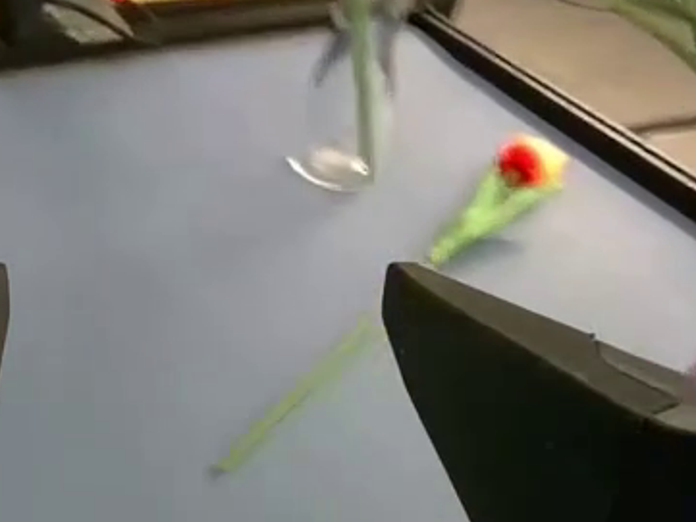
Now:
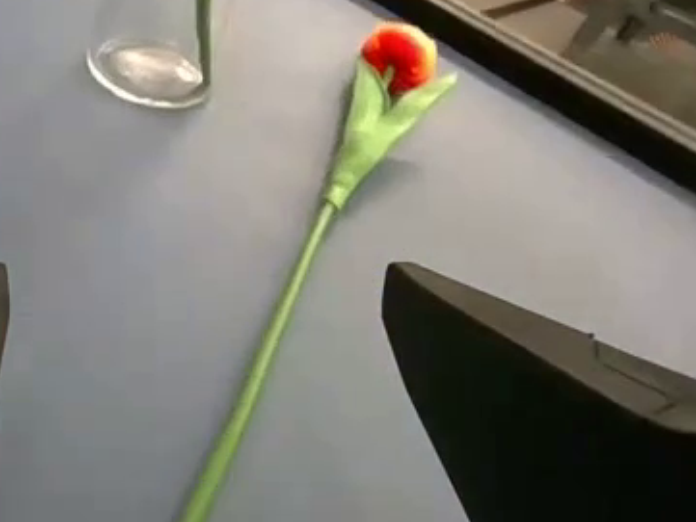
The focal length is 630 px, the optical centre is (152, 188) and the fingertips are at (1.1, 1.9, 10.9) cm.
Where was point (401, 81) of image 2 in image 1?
[521, 182]
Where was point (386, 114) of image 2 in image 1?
[499, 204]
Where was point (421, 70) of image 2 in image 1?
[538, 174]
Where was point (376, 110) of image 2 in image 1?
[489, 201]
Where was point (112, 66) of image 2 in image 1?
[307, 160]
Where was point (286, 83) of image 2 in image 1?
[433, 178]
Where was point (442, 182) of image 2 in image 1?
[540, 257]
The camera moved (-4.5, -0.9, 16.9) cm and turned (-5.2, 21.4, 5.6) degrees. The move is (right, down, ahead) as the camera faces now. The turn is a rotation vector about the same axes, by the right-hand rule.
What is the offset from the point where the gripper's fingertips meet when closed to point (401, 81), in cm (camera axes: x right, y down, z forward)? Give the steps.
In image 1: (521, 182)
Lens distortion: small
With the camera's turn undone = (521, 182) rotated by (5.2, -21.4, -5.6) degrees = (248, 107)
Parallax in x = 248 - 401 = -153 px
Pixels from centre = 248 - 152 = 96 px
Depth = (focal length · move right - pixels from centre · move ahead) / parallax = (630 · (-4.5) - 96 · 16.9) / (-153) = (-2835 - 1622.4) / (-153) = -4457.4 / (-153) = 29.1 cm
Right of the camera ≈ 11.7 cm
Down from the camera ≈ -5.0 cm
Offset = (right, down, depth) - fingertips = (11.7, -5.0, 29.1) - (1.1, 1.9, 10.9) = (10.6, -6.9, 18.2) cm
Would closing now pinch that exact spot? no
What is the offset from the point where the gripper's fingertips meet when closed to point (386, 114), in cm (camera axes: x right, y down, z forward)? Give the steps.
In image 1: (499, 204)
Lens distortion: small
With the camera's turn undone = (499, 204) rotated by (5.2, -21.4, -5.6) degrees = (233, 128)
Parallax in x = 233 - 386 = -153 px
Pixels from centre = 233 - 152 = 81 px
Depth = (focal length · move right - pixels from centre · move ahead) / parallax = (630 · (-4.5) - 81 · 16.9) / (-153) = (-2835 - 1368.9) / (-153) = -4203.9 / (-153) = 27.5 cm
Right of the camera = (x - centre x) · depth / focal length = (386 - 152) · 27.5 / 630 = 10.2 cm
Down from the camera = (y - centre y) · depth / focal length = (114 - 188) · 27.5 / 630 = -3.2 cm
Offset = (right, down, depth) - fingertips = (10.2, -3.2, 27.5) - (1.1, 1.9, 10.9) = (9.1, -5.1, 16.6) cm
Would closing now pinch that exact spot? no
